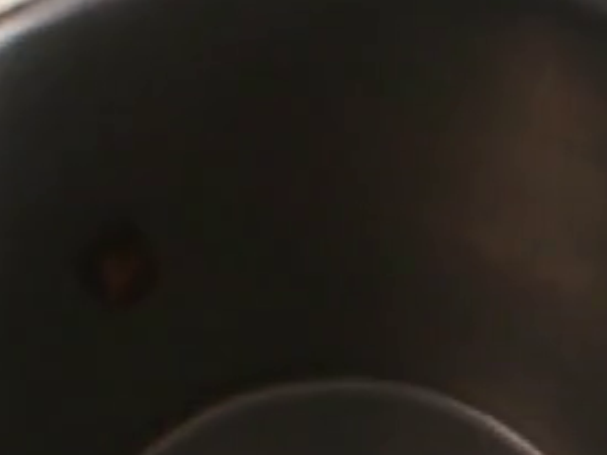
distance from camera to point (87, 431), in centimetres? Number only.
11.9
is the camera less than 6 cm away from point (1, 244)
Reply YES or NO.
NO
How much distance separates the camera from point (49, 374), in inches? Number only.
4.1
